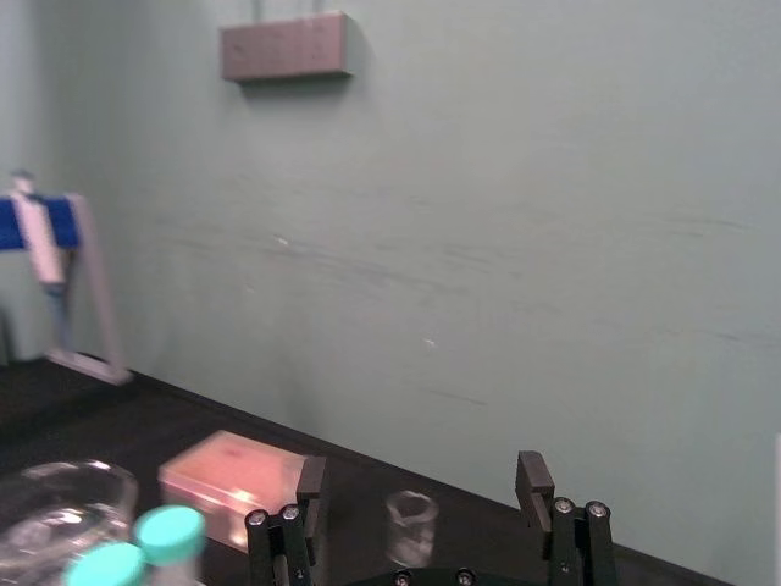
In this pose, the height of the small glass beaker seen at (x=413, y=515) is 0.051 m.
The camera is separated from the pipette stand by 0.682 m.
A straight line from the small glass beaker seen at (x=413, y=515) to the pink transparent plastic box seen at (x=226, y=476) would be 0.174 m long.
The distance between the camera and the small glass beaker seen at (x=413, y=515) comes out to 0.440 m.
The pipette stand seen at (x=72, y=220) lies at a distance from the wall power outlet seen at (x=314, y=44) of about 0.457 m.
